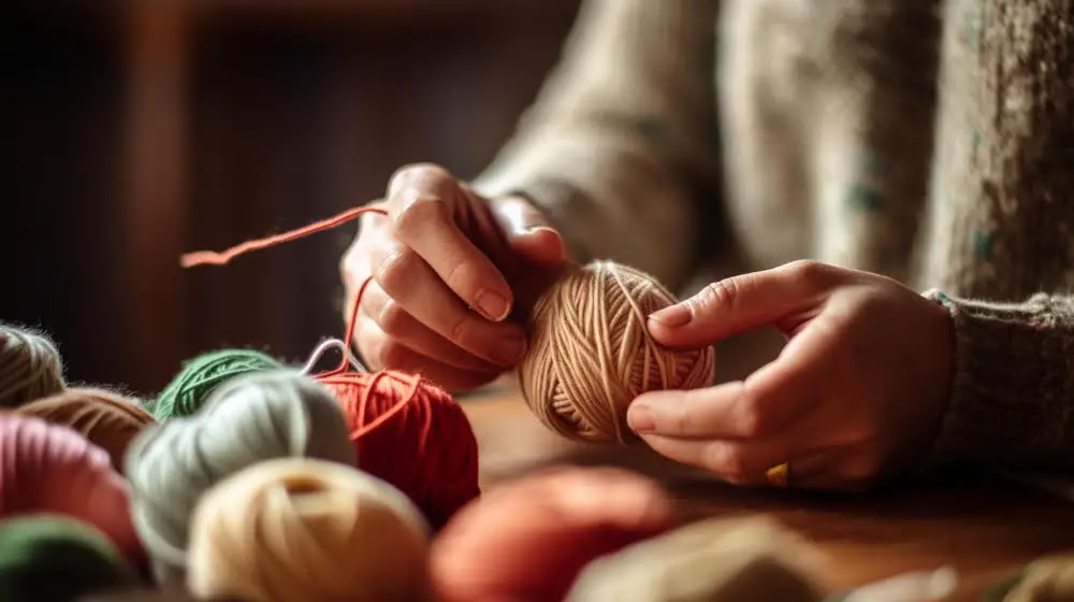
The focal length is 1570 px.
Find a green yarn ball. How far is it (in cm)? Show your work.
Location: (207, 380)
Opposite edges: (149, 410), (261, 352)
Span in pixels = sqrt((261 - 149)^2 + (410 - 352)^2) = 126 px
Actual span: about 5.0 cm
Depth = focal length * actual span / span in pixels = 1570 * 5.0 / 126 = 62.3 cm
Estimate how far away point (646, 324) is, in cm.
62.7
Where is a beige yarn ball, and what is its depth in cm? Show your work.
Location: (600, 352)
Opposite edges: (551, 427), (652, 278)
Span in pixels = sqrt((652 - 551)^2 + (427 - 278)^2) = 180 px
Actual span: about 7.3 cm
Depth = focal length * actual span / span in pixels = 1570 * 7.3 / 180 = 63.7 cm
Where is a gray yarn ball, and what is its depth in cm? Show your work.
Location: (227, 449)
Opposite edges: (134, 507), (328, 389)
Span in pixels = sqrt((328 - 134)^2 + (507 - 389)^2) = 227 px
Actual span: about 7.4 cm
Depth = focal length * actual span / span in pixels = 1570 * 7.4 / 227 = 51.2 cm
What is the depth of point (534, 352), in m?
0.657
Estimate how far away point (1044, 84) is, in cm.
71.0
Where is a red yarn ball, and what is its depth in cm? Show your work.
Location: (411, 439)
Opposite edges: (351, 372), (467, 501)
Span in pixels = sqrt((467 - 351)^2 + (501 - 372)^2) = 173 px
Actual span: about 6.4 cm
Depth = focal length * actual span / span in pixels = 1570 * 6.4 / 173 = 58.1 cm
